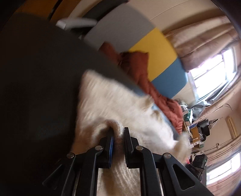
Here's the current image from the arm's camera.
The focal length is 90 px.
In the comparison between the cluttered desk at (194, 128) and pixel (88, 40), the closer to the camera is pixel (88, 40).
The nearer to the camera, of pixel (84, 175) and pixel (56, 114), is pixel (84, 175).
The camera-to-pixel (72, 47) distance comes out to 7.6 inches.
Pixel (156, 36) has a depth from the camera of 24.9 inches.
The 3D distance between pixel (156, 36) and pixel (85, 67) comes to 31.8 inches.
